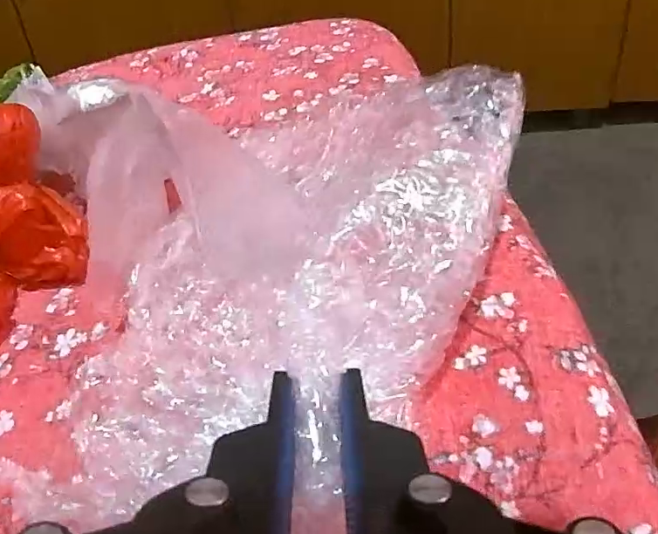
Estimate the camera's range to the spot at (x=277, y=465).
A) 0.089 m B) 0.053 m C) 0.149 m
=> A)
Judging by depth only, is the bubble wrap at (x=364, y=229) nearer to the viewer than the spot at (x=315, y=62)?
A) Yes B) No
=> A)
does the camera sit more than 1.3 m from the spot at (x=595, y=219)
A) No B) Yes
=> A)
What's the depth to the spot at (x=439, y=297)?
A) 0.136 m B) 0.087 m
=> A)
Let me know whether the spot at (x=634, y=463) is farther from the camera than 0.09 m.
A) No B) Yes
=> B)
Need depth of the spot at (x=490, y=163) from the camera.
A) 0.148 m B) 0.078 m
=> A)
